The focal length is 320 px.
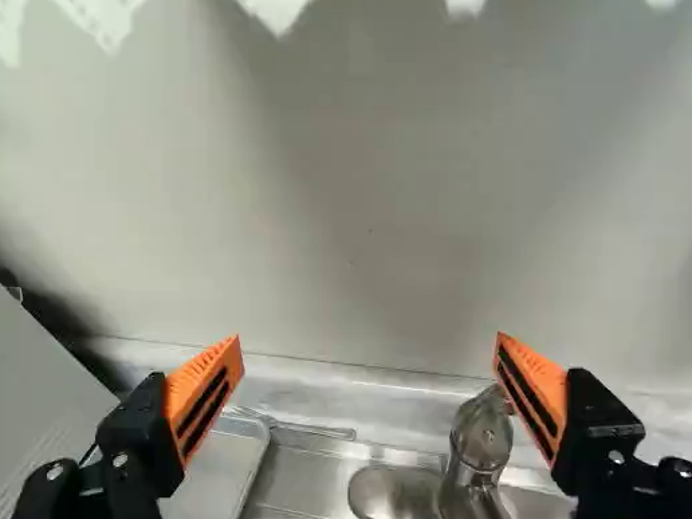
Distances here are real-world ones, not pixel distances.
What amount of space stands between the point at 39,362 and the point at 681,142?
61.8 centimetres

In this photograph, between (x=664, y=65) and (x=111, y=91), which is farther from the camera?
(x=111, y=91)

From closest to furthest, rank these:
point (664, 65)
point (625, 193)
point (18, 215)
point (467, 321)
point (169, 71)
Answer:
point (664, 65), point (625, 193), point (169, 71), point (467, 321), point (18, 215)

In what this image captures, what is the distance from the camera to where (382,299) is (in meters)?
0.330

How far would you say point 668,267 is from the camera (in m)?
0.239

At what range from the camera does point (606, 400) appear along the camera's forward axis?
10.8 cm

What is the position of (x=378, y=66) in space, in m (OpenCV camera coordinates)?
(0.021, -0.122, 0.205)

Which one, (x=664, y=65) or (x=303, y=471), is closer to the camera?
(x=664, y=65)

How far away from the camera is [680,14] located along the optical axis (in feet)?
0.506

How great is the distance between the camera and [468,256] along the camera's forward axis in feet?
0.905

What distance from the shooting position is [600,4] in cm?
16.1

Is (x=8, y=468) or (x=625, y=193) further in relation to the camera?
(x=8, y=468)

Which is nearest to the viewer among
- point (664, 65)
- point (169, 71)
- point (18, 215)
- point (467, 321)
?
point (664, 65)

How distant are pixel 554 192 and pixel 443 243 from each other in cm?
9.0

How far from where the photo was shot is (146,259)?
37.4 centimetres

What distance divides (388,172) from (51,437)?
1.615ft

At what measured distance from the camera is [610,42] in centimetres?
16.9

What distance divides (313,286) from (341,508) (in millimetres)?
266

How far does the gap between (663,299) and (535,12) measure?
255 millimetres

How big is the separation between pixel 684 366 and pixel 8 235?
770 mm

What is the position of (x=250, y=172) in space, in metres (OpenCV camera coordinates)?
(-0.079, -0.072, 0.274)

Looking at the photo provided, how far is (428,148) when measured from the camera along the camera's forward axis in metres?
0.228

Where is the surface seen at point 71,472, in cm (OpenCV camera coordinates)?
(-8.9, 6.9, 10.5)
